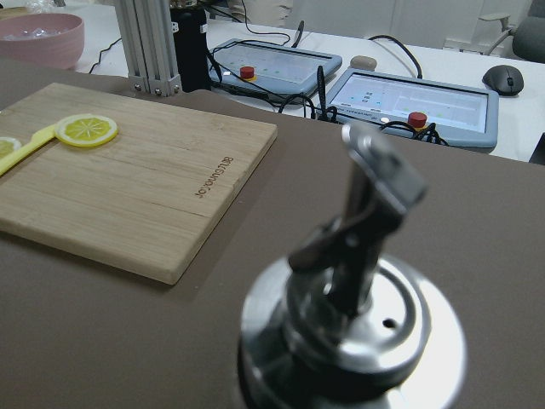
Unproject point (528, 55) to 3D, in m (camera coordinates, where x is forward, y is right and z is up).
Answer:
(1.763, 1.147, 0.664)

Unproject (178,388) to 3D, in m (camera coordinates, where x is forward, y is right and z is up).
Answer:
(0.241, -0.058, -0.114)

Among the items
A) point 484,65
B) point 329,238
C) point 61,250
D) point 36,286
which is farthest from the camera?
point 484,65

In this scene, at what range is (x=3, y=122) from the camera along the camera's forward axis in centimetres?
45.9

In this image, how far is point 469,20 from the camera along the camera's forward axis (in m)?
2.030

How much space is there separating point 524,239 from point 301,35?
2.666 feet

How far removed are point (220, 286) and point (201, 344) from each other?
4.9 cm

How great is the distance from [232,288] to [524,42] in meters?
2.012

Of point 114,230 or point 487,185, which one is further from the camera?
point 487,185

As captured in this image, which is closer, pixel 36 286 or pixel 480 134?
pixel 36 286

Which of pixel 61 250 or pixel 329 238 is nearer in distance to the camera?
pixel 329 238

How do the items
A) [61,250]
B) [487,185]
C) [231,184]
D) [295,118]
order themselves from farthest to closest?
[295,118], [487,185], [231,184], [61,250]

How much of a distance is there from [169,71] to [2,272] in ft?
1.065

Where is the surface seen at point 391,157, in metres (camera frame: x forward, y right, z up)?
(0.146, 0.044, 0.017)

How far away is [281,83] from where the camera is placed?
766 mm

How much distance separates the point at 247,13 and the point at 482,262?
1242mm

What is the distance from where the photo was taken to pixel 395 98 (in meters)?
0.733

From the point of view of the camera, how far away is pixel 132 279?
0.304 m

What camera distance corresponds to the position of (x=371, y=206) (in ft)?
0.475

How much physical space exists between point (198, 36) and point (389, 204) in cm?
56.3

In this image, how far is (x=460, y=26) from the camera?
206.3 centimetres

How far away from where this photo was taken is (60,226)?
1.070 feet

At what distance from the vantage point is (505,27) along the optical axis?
183.3cm
